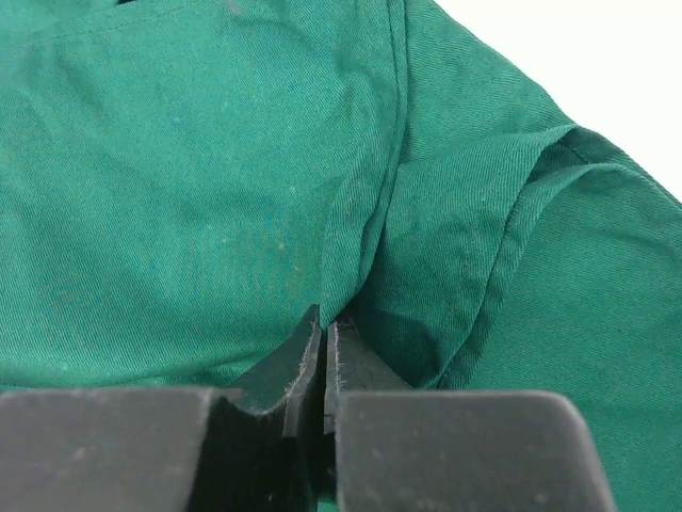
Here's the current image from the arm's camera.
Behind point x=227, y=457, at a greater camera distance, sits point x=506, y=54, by 3.9 inches.
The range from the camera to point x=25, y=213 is 6.4 inches.
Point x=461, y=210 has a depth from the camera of 5.0 inches.
